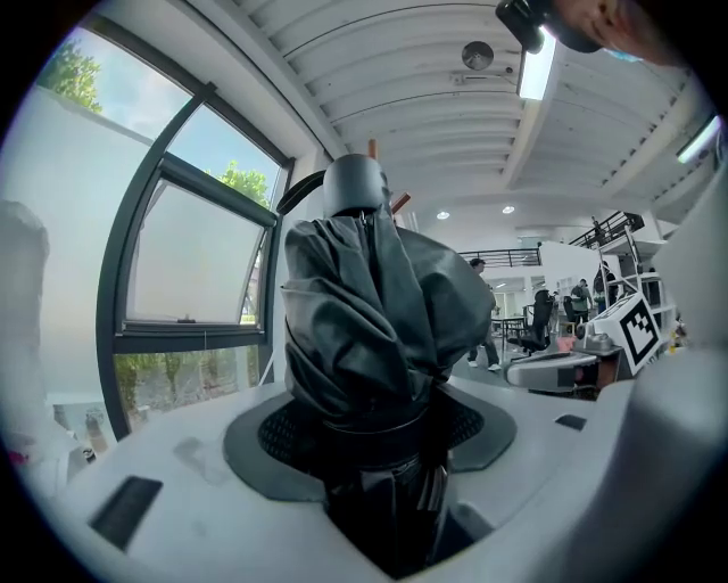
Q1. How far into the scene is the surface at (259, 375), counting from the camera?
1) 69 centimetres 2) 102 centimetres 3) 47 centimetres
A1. 2

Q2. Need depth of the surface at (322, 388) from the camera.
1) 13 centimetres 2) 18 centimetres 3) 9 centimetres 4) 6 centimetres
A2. 4

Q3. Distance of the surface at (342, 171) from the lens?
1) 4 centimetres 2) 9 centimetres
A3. 2

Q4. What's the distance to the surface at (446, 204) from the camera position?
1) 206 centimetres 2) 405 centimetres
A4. 1

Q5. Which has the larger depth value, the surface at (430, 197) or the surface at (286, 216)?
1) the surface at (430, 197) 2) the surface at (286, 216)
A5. 1

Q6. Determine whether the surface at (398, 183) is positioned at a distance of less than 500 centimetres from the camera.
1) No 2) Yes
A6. 2

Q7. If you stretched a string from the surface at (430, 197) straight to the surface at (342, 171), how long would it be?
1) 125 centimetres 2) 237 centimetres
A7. 2

